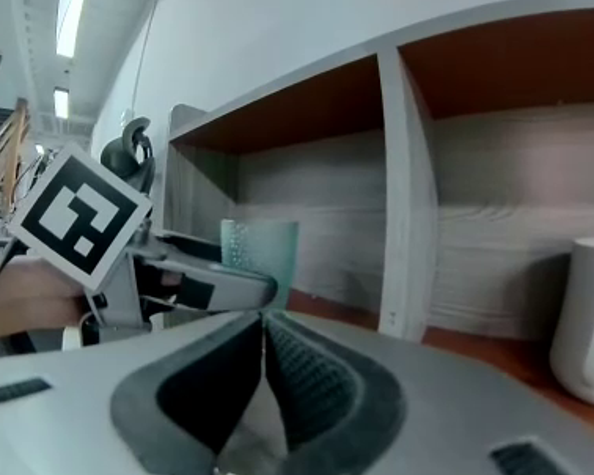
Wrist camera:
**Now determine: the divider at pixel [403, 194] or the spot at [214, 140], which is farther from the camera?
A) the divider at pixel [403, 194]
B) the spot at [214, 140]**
B)

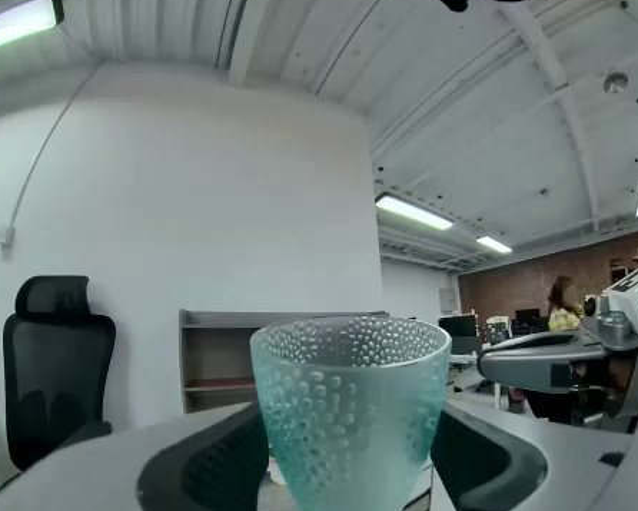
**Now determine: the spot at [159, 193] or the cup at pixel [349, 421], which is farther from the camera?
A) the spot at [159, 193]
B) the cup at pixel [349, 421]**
A)

